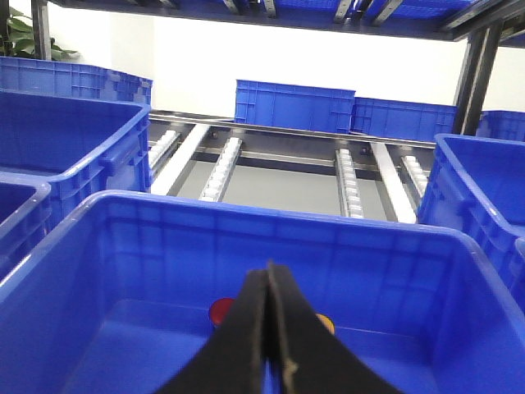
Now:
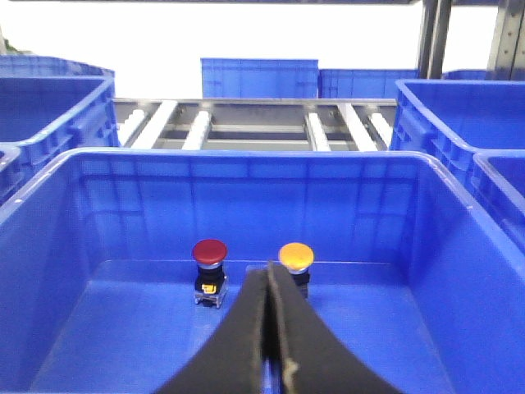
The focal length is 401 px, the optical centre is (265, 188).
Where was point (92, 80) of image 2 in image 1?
[129, 106]
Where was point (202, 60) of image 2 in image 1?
[238, 81]
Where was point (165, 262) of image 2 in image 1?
[180, 308]
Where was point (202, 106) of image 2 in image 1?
[233, 131]
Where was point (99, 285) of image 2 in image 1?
[113, 327]
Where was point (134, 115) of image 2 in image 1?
[166, 135]
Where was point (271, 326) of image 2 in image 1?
on the gripper
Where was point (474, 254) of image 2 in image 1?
[509, 365]
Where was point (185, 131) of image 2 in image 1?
[215, 155]
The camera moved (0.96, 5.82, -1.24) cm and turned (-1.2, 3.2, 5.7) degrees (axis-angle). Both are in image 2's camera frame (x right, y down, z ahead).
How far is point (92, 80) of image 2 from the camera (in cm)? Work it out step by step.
Same point in image 1: (129, 106)
Lens distortion: small
Without the rotation = (129, 106) rotated by (1.2, -3.2, -5.7) degrees = (95, 111)
Disparity in y = 111 - 80 = 31 px
Pixels from centre = 111 - 188 = -77 px
Depth = (focal length * move down - pixels from centre * move ahead) / disparity = (401 * 5.82 - (-77) * (-1.24)) / 31 = (2333.82 - 95.48) / 31 = 2238.34 / 31 = 72.2 cm
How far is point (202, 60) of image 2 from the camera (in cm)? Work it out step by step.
Same point in image 1: (238, 81)
Lens distortion: small
Without the rotation = (238, 81) rotated by (1.2, -3.2, -5.7) degrees = (204, 76)
Disparity in y = 76 - 60 = 16 px
Pixels from centre = 76 - 188 = -112 px
Depth = (focal length * move down - pixels from centre * move ahead) / disparity = (401 * 5.82 - (-112) * (-1.24)) / 16 = (2333.82 - 138.88) / 16 = 2194.94 / 16 = 137.2 cm
